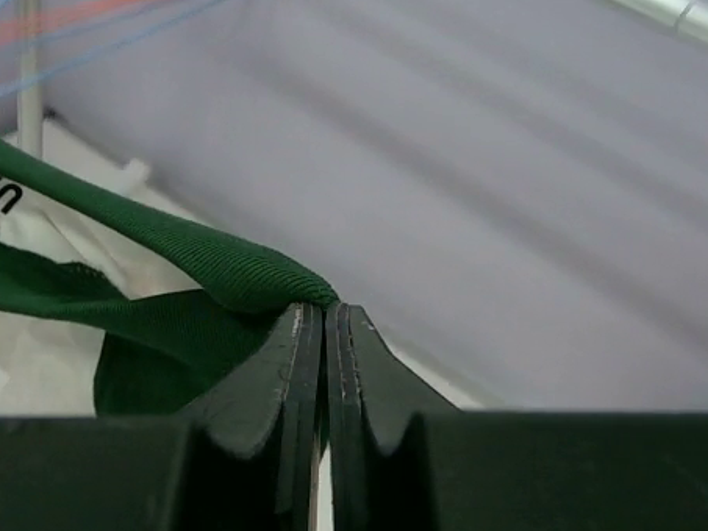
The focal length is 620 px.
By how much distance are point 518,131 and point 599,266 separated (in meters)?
0.163

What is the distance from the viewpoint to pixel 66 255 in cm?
18.8

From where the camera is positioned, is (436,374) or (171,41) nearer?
(171,41)

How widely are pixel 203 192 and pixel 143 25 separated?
232 mm

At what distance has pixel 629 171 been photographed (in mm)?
573

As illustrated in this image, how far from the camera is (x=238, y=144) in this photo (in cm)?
77.2

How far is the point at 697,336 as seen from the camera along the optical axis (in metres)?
0.631

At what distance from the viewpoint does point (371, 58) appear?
2.050 feet

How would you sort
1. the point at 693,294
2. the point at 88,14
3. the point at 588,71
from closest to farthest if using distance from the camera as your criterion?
the point at 588,71 → the point at 693,294 → the point at 88,14

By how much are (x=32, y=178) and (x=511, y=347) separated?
2.119ft

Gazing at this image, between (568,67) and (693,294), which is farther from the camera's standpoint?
(693,294)

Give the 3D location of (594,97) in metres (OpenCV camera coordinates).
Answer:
(0.215, -0.150, 0.550)

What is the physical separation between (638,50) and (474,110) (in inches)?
6.05

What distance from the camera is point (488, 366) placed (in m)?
0.779

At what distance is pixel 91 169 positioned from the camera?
33.11 inches

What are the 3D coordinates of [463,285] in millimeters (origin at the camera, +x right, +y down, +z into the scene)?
(127, 22, 728)

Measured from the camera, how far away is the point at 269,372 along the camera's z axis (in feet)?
0.319

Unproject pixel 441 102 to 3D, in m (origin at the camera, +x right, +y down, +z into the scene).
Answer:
(0.088, -0.165, 0.617)

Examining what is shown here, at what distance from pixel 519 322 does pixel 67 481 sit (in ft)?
2.365

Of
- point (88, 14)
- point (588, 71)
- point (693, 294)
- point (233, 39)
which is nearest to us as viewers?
point (588, 71)

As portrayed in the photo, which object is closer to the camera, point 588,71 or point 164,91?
point 588,71

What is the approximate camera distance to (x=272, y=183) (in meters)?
0.781

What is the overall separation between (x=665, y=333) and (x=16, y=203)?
63.0 cm
